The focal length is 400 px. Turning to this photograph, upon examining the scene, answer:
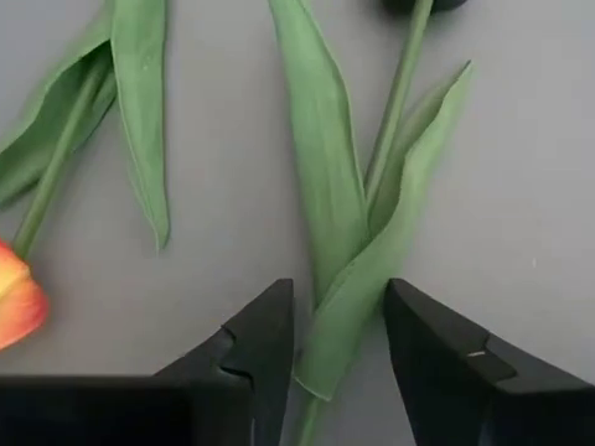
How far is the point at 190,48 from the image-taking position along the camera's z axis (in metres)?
0.13

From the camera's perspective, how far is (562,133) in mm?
116

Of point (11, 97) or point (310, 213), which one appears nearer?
point (310, 213)

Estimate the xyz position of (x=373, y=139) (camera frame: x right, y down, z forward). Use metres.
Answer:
(0.023, -0.025, 0.120)

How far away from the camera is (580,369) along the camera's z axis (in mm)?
105

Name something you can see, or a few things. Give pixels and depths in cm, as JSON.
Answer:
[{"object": "stem", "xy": [383, 146], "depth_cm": 11.5}]

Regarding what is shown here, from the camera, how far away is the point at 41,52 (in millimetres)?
133

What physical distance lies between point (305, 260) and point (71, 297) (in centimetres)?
7.1

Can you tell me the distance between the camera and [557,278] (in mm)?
110

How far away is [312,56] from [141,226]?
7.1 cm

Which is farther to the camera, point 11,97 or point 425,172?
point 11,97

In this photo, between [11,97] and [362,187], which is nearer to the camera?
[362,187]

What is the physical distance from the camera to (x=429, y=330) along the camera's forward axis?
2.98 inches

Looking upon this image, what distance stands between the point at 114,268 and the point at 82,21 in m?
0.08

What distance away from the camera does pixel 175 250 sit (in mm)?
120

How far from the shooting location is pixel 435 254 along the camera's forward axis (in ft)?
0.37

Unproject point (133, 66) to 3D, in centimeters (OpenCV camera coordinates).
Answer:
(-4.9, -4.7, 12.1)

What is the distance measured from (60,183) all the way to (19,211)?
1.5 centimetres
